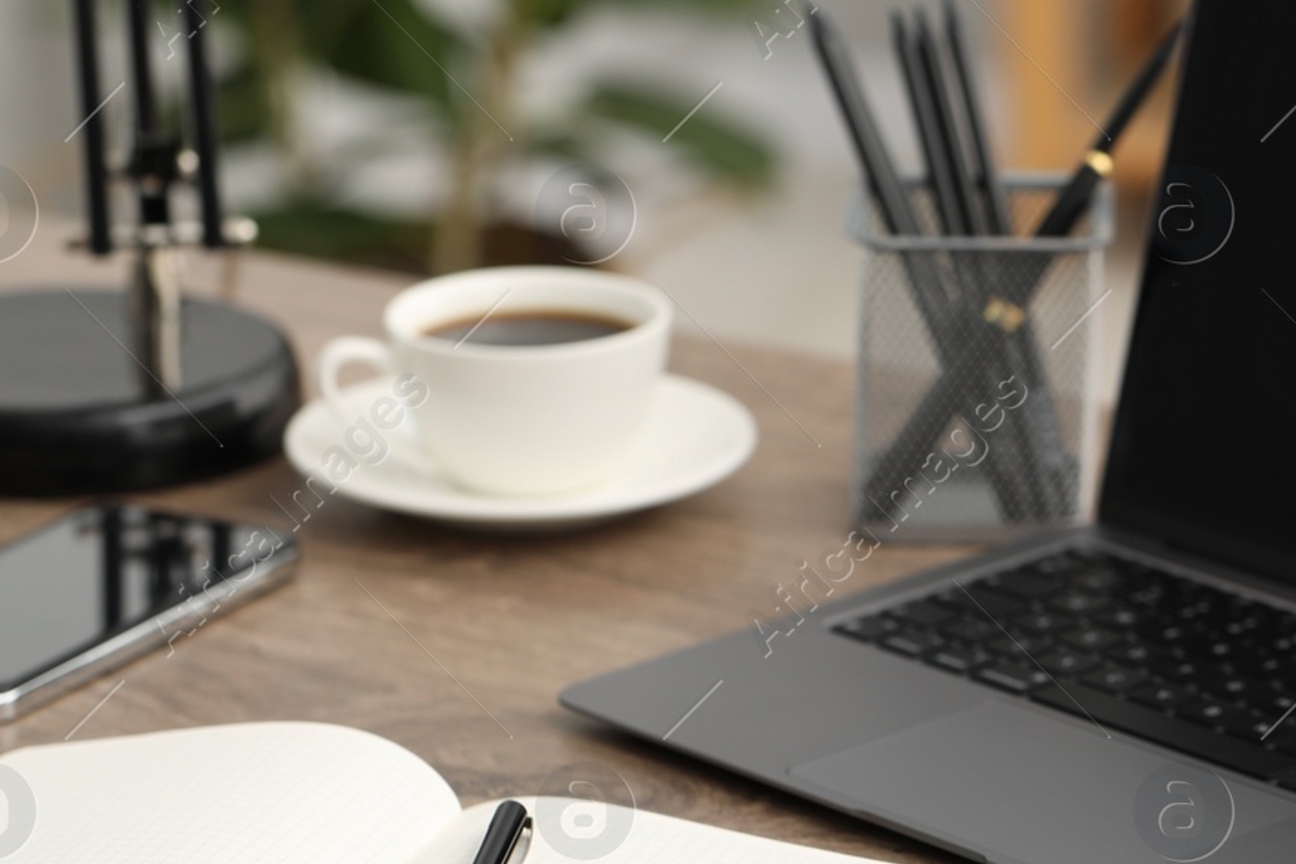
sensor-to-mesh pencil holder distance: 104.8 centimetres
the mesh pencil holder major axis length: 11.1 centimetres
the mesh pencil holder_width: 7.0 centimetres
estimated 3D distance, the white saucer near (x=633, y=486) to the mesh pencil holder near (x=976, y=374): 11.1 centimetres
